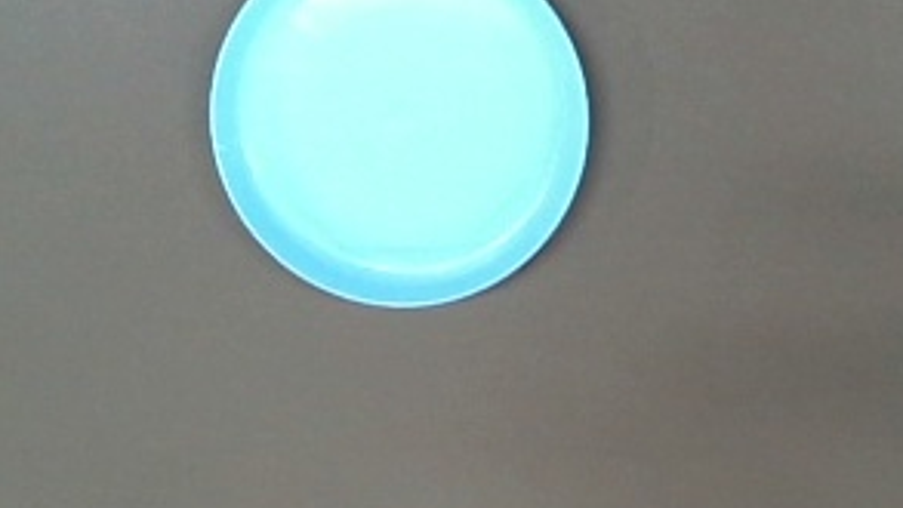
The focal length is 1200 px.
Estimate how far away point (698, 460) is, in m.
0.63
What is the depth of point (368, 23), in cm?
58.9
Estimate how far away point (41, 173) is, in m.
0.61
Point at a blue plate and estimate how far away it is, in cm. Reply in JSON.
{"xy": [396, 96], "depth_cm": 59.6}
